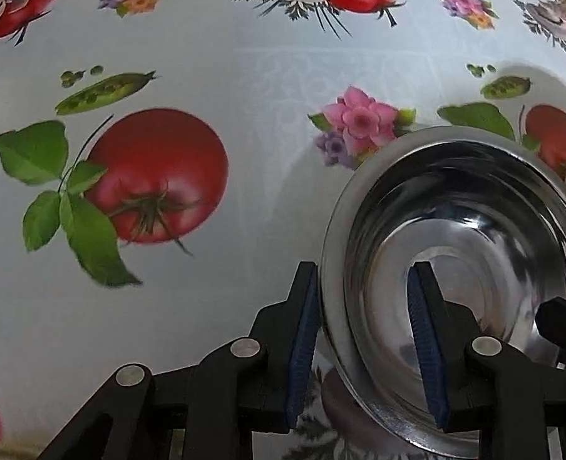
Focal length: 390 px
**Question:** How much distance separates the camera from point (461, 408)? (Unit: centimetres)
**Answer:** 6.4

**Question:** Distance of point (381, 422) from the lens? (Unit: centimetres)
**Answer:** 10.4

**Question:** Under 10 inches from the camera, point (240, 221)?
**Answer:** yes

